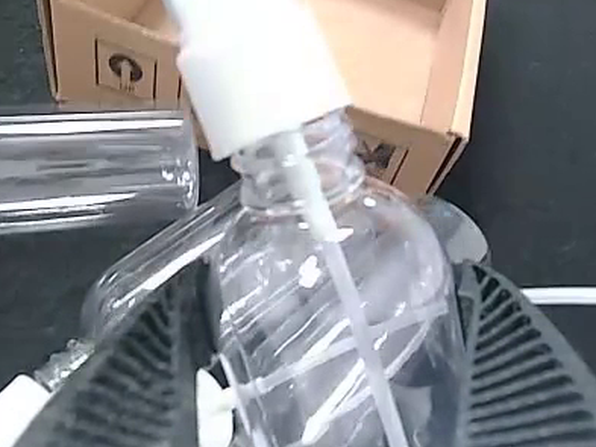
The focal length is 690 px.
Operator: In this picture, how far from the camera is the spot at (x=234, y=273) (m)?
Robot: 0.125 meters
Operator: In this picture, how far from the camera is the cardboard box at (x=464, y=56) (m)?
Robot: 0.254 meters
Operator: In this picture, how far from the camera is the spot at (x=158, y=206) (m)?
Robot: 0.226 meters
